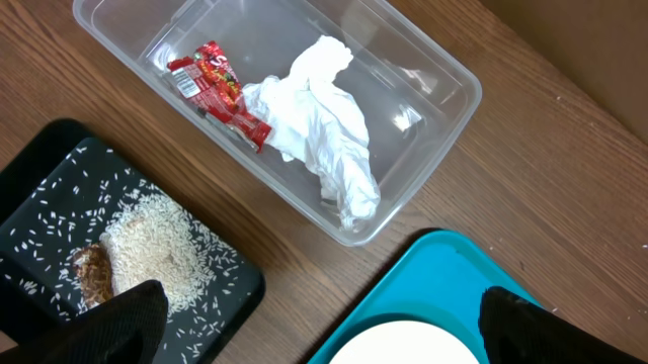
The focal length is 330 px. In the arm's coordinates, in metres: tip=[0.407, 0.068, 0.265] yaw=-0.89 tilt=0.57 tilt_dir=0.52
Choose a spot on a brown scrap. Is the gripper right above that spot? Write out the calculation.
Brown scrap: pixel (94, 274)
Spot straight below the gripper: (299, 240)
Error right in the picture: about -0.204 m
Error up in the picture: about -0.033 m
Picture right, in the arm's axes = (cos(yaw), sin(yaw)) = (cos(-0.89), sin(-0.89)) = (0.629, -0.777)
Picture up, in the arm's axes = (-sin(yaw), cos(yaw)) = (0.777, 0.629)
Move = error right * picture right + error up * picture up = -0.204 * (0.629, -0.777) + (-0.033) * (0.777, 0.629) = (-0.154, 0.138) m
New position = tip + move = (0.407, 0.068) + (-0.154, 0.138) = (0.253, 0.206) m
Length of the move = sqrt((-0.154)^2 + 0.138^2) = 0.207 m
Lined up (within 0.02 m)? 0.207 >= 0.02, so no
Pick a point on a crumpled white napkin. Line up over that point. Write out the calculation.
Crumpled white napkin: pixel (324, 131)
Spot straight below the gripper: (299, 240)
Error right in the picture: about 0.021 m
Error up in the picture: about 0.107 m
Picture right, in the arm's axes = (cos(yaw), sin(yaw)) = (cos(-0.89), sin(-0.89)) = (0.629, -0.777)
Picture up, in the arm's axes = (-sin(yaw), cos(yaw)) = (0.777, 0.629)
Move = error right * picture right + error up * picture up = 0.021 * (0.629, -0.777) + 0.107 * (0.777, 0.629) = (0.096, 0.051) m
New position = tip + move = (0.407, 0.068) + (0.096, 0.051) = (0.503, 0.119) m
Length of the move = sqrt(0.096^2 + 0.051^2) = 0.109 m
Lined up before moving (within 0.02 m)? 0.109 >= 0.02, so no
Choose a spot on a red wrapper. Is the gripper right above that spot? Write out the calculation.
Red wrapper: pixel (219, 91)
Spot straight below the gripper: (299, 240)
Error right in the picture: about -0.089 m
Error up in the picture: about 0.157 m
Picture right, in the arm's axes = (cos(yaw), sin(yaw)) = (cos(-0.89), sin(-0.89)) = (0.629, -0.777)
Picture up, in the arm's axes = (-sin(yaw), cos(yaw)) = (0.777, 0.629)
Move = error right * picture right + error up * picture up = -0.089 * (0.629, -0.777) + 0.157 * (0.777, 0.629) = (0.066, 0.168) m
New position = tip + move = (0.407, 0.068) + (0.066, 0.168) = (0.473, 0.236) m
Length of the move = sqrt(0.066^2 + 0.168^2) = 0.180 m
Lined up (within 0.02 m)? 0.180 >= 0.02, so no
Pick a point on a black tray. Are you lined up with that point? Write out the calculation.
Black tray: pixel (51, 182)
Spot straight below the gripper: (299, 240)
Error right in the picture: about -0.265 m
Error up in the picture: about 0.059 m
Picture right, in the arm's axes = (cos(yaw), sin(yaw)) = (cos(-0.89), sin(-0.89)) = (0.629, -0.777)
Picture up, in the arm's axes = (-sin(yaw), cos(yaw)) = (0.777, 0.629)
Move = error right * picture right + error up * picture up = -0.265 * (0.629, -0.777) + 0.059 * (0.777, 0.629) = (-0.121, 0.243) m
New position = tip + move = (0.407, 0.068) + (-0.121, 0.243) = (0.286, 0.311) m
Length of the move = sqrt((-0.121)^2 + 0.243^2) = 0.271 m
Lined up (within 0.02 m)? 0.271 >= 0.02, so no
